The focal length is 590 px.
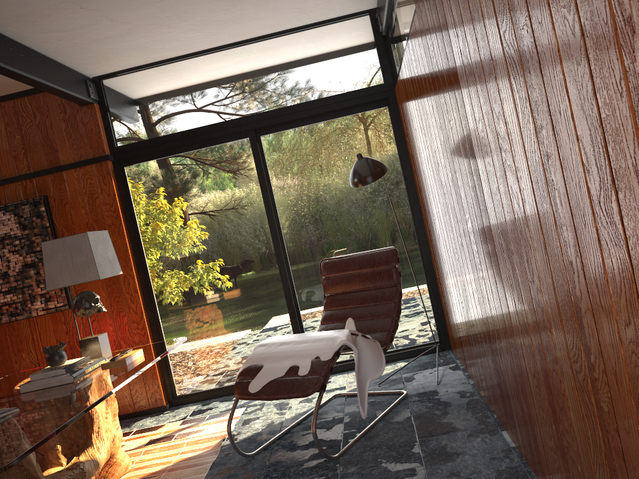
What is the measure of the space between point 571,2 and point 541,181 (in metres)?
0.48

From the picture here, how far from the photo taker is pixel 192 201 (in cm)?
449

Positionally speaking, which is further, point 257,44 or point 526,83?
point 257,44

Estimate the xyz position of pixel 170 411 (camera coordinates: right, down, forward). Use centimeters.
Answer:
(-111, 128, 445)

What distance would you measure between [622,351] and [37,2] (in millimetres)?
3193

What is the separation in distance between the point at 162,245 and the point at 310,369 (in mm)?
2058

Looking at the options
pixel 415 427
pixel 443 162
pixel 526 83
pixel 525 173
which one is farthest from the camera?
pixel 415 427

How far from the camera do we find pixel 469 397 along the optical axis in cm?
329

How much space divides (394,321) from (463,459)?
1132 mm

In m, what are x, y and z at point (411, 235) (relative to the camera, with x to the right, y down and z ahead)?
(0.69, -0.03, 4.43)

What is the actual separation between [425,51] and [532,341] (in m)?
1.41

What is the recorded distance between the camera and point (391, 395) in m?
3.63

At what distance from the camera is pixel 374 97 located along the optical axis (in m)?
4.33

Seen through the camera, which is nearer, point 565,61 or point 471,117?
point 565,61

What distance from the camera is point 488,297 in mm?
2424

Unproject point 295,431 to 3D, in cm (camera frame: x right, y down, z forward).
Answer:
(-14, 110, 339)

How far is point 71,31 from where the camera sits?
356cm

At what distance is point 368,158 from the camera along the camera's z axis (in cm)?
375

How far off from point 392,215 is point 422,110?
1384 mm

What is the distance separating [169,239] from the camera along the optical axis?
14.8 feet

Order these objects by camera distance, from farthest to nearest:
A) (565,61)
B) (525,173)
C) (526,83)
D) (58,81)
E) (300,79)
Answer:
(300,79) → (58,81) → (525,173) → (526,83) → (565,61)

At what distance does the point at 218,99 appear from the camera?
14.6ft

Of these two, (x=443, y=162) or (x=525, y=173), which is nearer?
(x=525, y=173)
